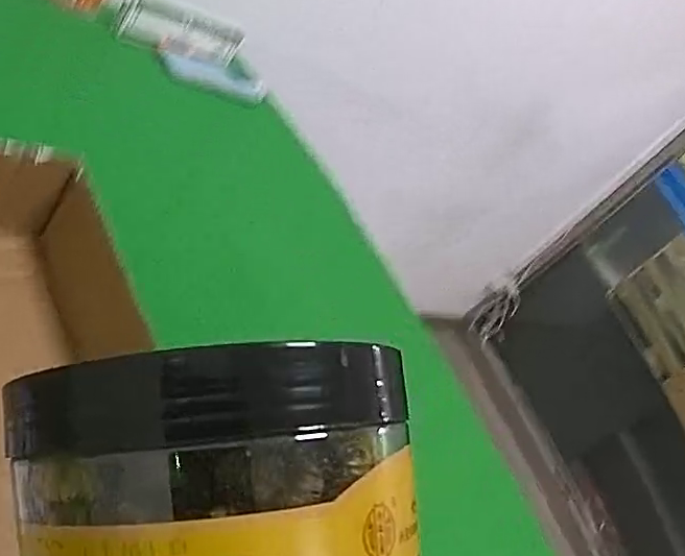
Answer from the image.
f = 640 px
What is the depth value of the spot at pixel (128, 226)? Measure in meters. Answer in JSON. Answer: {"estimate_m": 0.493}
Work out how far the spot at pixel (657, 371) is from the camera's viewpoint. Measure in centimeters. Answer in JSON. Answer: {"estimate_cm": 214.5}
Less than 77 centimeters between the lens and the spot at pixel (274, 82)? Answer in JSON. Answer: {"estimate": false}
